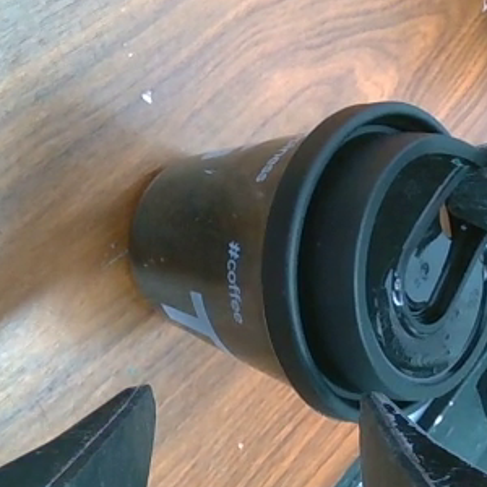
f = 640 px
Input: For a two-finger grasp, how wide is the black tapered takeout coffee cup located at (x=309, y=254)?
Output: 7.5 centimeters or so.
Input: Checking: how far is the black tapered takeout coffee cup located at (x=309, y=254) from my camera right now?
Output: It's roughly 15.2 centimeters from the lens.
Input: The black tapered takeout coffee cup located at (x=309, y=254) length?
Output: About 10.8 centimeters.
